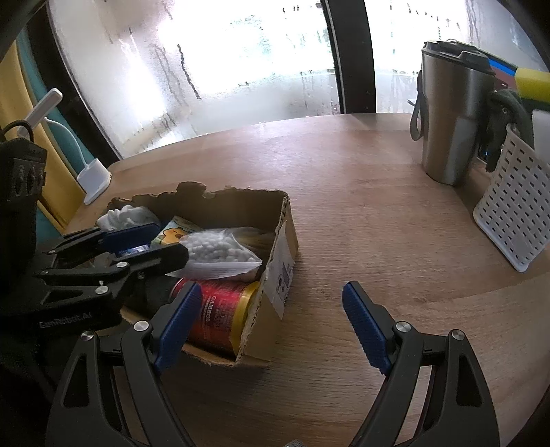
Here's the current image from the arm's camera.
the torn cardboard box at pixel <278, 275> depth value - 13.8 centimeters.
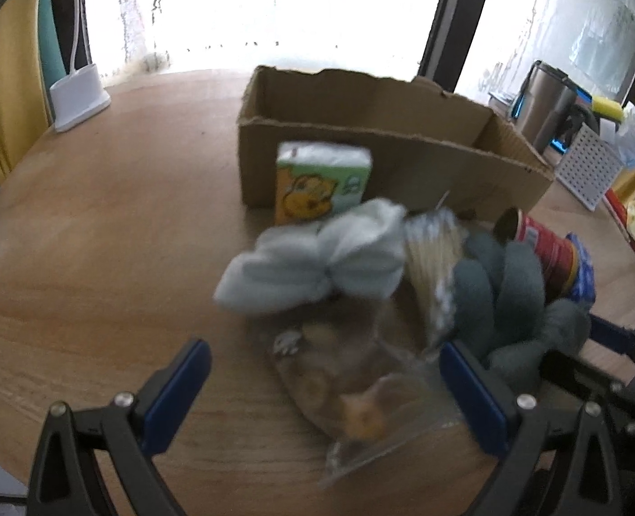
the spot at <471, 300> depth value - 12.6 centimeters.
